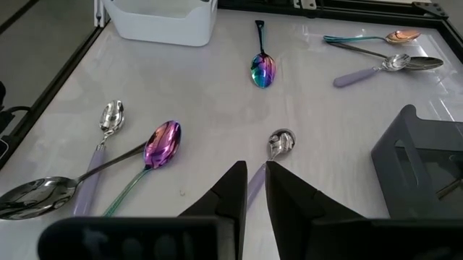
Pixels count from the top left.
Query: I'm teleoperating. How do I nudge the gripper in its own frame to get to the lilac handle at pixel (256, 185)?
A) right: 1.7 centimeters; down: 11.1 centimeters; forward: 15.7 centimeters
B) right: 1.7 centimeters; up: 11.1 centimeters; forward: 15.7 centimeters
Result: A
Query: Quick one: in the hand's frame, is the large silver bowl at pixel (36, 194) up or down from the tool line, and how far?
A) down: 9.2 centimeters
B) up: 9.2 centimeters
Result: A
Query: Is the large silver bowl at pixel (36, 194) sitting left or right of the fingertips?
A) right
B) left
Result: B
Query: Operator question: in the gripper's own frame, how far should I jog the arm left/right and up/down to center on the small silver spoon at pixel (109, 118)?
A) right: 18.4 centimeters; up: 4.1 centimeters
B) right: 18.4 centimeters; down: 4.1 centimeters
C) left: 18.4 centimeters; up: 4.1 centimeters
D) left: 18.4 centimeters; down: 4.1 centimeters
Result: D
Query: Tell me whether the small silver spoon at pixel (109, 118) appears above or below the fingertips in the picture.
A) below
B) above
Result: B
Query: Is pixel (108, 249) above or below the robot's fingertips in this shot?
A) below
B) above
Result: A
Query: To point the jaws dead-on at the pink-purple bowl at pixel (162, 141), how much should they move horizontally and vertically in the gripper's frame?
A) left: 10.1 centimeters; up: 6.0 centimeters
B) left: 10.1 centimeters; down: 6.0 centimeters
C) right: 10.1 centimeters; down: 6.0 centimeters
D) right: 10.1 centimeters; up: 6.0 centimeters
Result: B
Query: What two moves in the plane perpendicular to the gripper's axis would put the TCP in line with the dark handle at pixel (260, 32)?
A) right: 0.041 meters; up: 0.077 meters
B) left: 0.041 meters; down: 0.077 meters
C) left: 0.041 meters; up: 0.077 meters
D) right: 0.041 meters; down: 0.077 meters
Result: A
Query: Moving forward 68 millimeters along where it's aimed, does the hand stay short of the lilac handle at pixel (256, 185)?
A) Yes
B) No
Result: A
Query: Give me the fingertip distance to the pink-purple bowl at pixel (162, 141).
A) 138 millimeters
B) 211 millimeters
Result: B
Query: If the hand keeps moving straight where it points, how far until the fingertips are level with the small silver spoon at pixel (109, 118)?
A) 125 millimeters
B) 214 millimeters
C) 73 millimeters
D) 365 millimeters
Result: B
